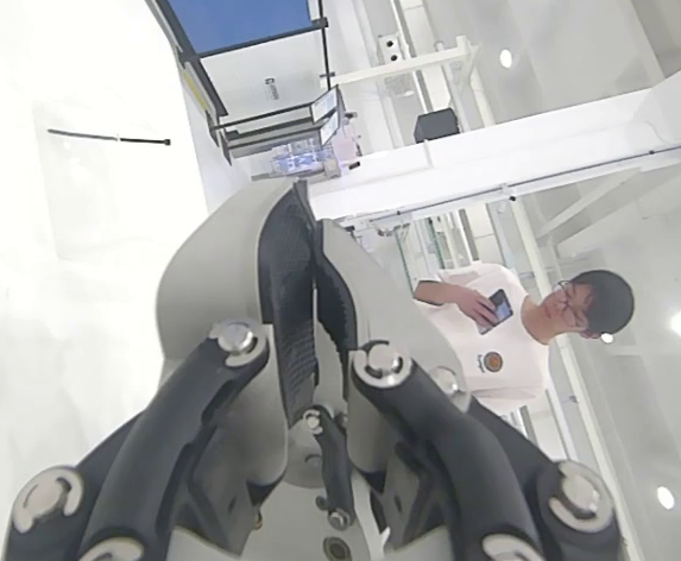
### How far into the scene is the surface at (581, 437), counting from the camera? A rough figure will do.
about 497 cm

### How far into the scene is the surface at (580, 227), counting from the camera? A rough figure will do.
about 455 cm

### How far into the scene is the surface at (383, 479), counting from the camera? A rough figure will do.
about 10 cm

